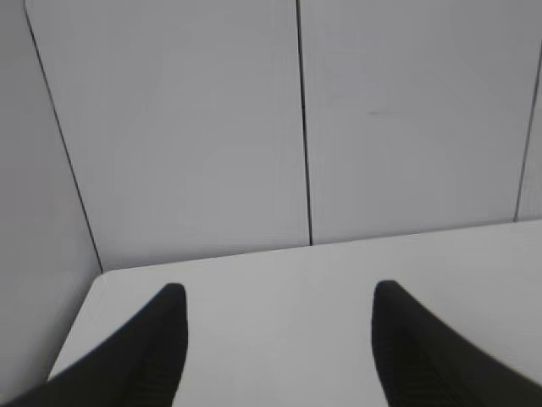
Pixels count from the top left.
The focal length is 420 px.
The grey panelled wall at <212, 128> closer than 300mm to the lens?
no

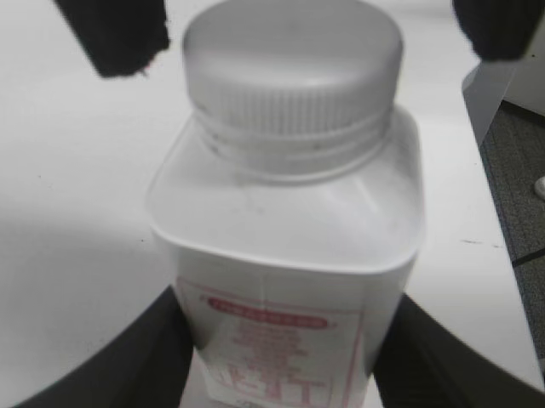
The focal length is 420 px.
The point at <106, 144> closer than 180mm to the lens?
no

